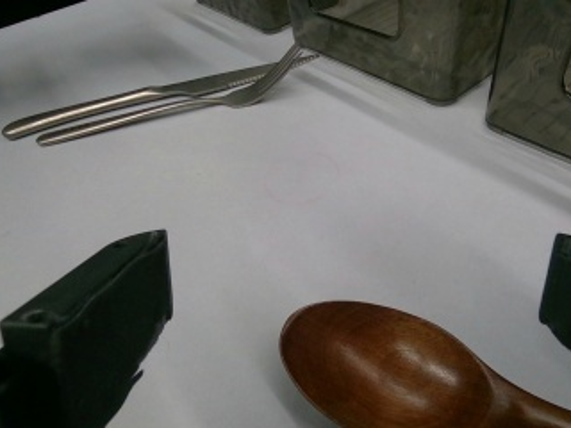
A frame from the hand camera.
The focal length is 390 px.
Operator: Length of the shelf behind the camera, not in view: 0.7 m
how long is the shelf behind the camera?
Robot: The shelf behind the camera is 0.7 m long.
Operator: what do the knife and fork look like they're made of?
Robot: They look like they're made of shiny metal, probably stainless steel.
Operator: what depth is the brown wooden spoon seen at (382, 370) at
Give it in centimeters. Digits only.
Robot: 11.2
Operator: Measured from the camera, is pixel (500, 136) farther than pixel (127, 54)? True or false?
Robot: false
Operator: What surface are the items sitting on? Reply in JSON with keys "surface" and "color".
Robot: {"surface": "flat tabletop", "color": "white"}
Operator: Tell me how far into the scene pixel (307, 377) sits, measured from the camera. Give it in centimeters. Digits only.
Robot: 11.7
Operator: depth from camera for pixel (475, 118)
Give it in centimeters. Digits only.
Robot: 20.4
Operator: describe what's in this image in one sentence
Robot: A wooden spoon lies between dark gripper fingers on a white surface, with a metal knife and fork and some see-through grey containers farther back.
